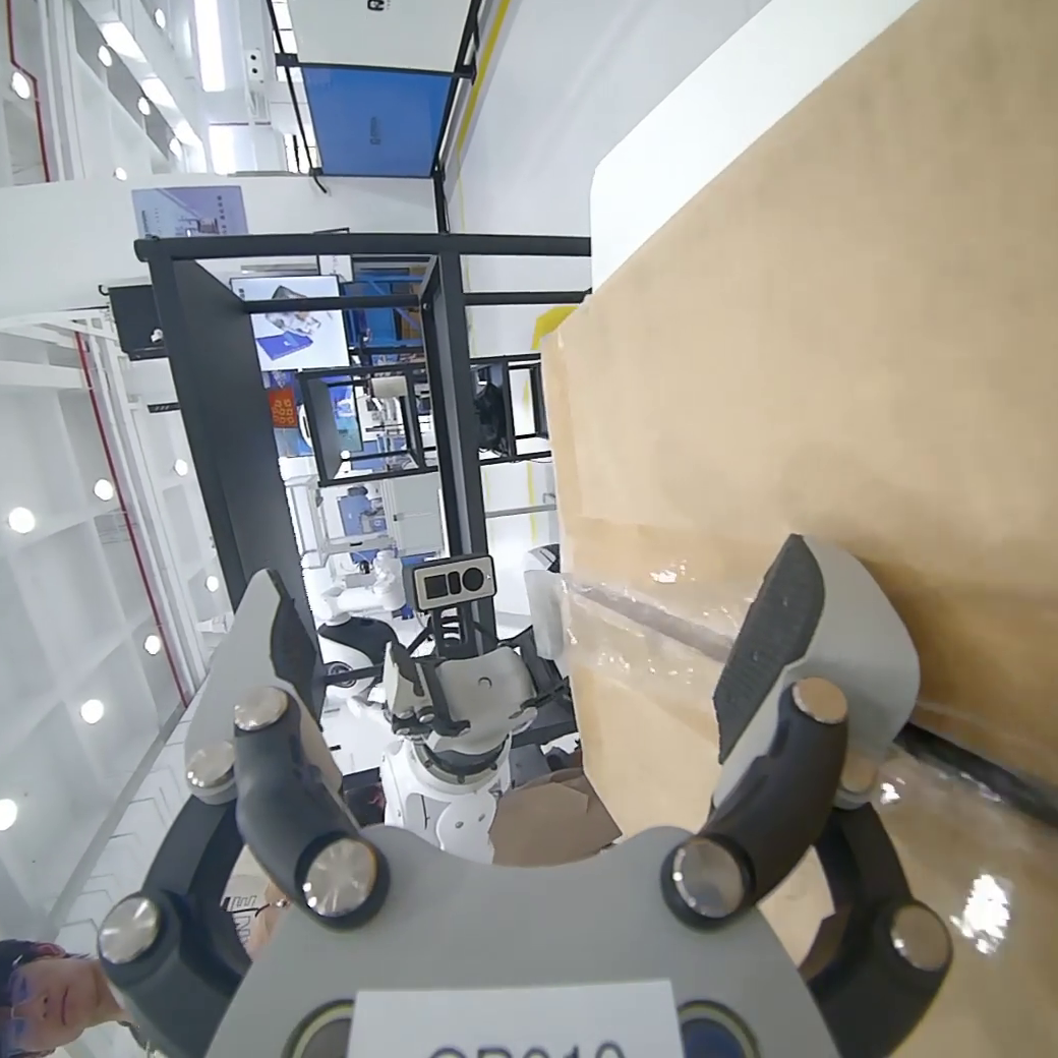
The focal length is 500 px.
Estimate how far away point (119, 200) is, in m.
2.842
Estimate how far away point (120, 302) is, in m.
3.100
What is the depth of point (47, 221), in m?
2.758
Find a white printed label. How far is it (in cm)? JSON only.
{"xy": [596, 1018], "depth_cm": 4.6}
